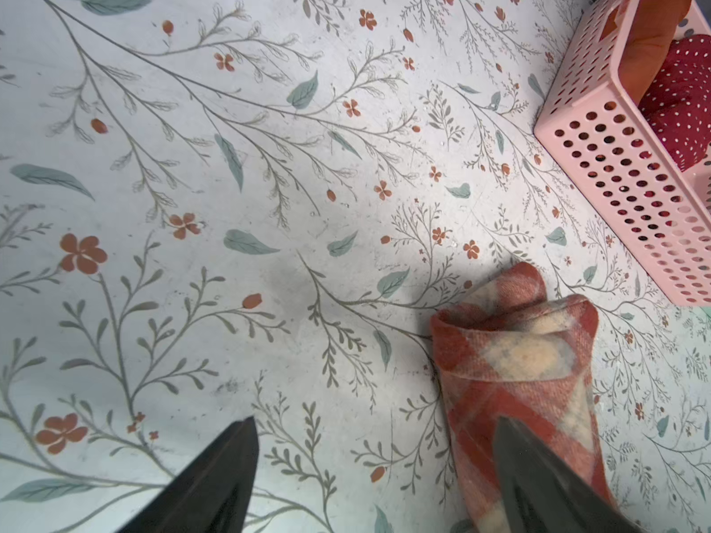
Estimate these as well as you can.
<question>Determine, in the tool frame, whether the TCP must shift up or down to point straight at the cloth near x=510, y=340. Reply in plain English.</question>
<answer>In the gripper's own frame, the vertical direction toward the cloth near x=510, y=340 is down.</answer>
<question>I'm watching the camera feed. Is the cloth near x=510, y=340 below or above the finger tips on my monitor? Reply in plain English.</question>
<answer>In the picture, the cloth near x=510, y=340 is above the finger tips.</answer>
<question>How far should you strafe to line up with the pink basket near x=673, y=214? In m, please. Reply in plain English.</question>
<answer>Relative to the jaws, the side-to-side position of the pink basket is 0.306 m to the right.</answer>
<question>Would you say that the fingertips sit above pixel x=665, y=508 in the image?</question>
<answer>Yes.</answer>
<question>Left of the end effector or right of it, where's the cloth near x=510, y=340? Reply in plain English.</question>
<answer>With the gripper as reference, the cloth near x=510, y=340 sits to the right.</answer>
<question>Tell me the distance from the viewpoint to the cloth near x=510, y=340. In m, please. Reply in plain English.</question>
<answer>The cloth near x=510, y=340 appears at a camera distance of 0.189 m.</answer>
